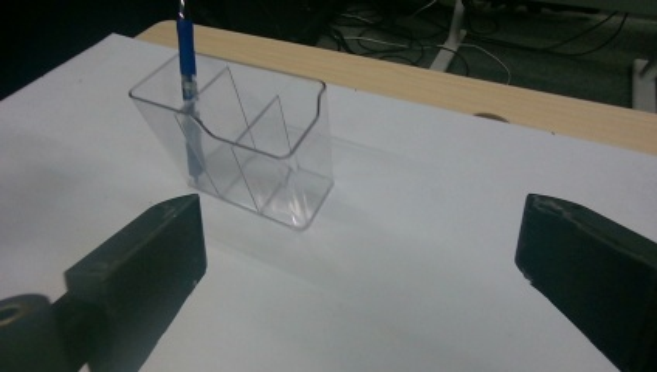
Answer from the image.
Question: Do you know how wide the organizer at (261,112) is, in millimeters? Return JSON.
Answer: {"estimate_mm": 136}

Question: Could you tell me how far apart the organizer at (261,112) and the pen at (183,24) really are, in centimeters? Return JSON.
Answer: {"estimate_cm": 8.1}

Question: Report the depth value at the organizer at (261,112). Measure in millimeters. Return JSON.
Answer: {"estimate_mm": 265}

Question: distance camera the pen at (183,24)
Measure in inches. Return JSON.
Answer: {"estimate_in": 9.4}

